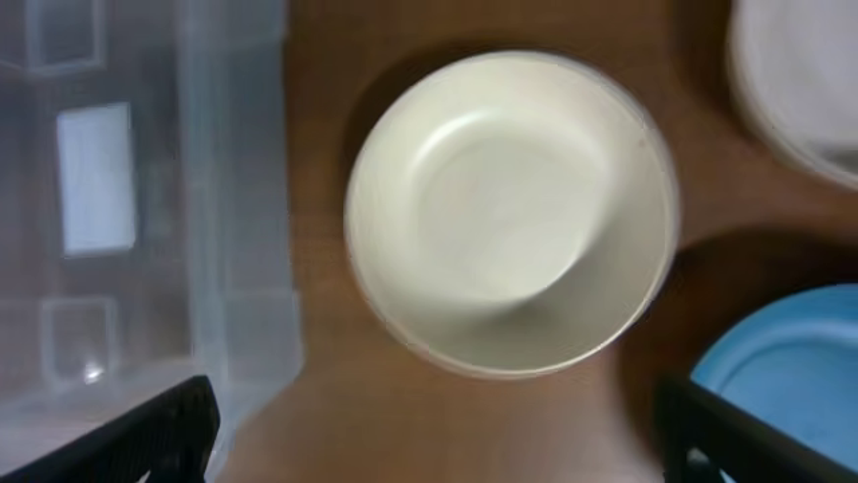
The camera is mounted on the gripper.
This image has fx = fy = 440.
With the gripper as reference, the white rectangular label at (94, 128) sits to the left.
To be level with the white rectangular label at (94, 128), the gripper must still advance 31.3 centimeters.
